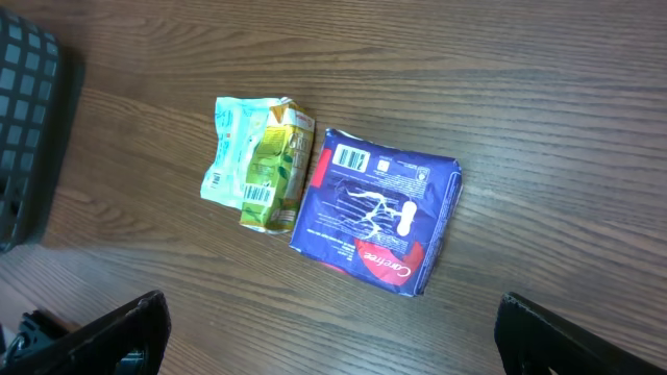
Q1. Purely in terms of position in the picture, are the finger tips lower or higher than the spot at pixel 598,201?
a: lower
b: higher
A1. a

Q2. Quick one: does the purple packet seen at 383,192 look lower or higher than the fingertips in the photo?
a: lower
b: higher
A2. b

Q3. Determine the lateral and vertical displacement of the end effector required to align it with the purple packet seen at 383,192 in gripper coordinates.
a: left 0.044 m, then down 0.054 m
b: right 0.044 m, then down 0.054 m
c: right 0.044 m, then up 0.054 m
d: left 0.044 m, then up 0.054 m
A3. b

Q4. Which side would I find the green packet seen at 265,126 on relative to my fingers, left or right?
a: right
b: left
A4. b

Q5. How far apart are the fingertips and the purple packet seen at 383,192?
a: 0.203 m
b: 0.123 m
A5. a

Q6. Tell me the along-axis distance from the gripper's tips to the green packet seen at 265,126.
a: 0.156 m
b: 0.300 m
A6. b

